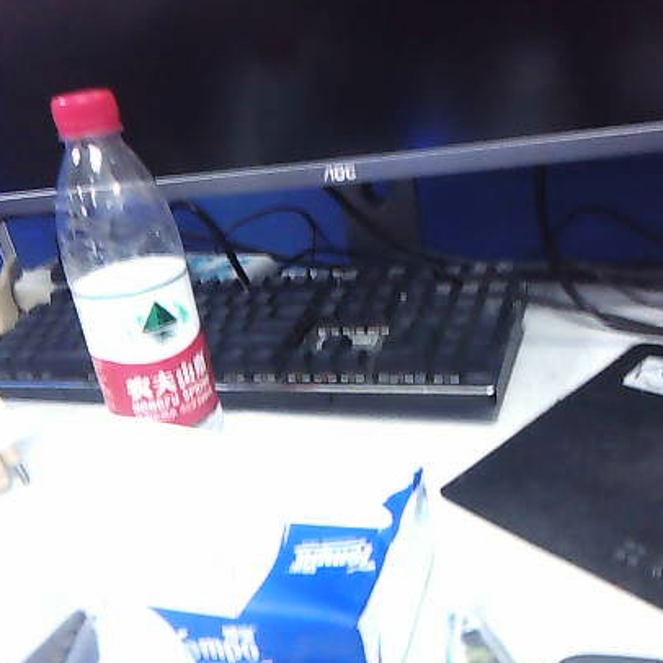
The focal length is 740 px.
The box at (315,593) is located 179 millimeters from the end effector's fingertips.
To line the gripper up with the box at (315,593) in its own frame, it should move 2 millimeters to the left and 138 millimeters down.
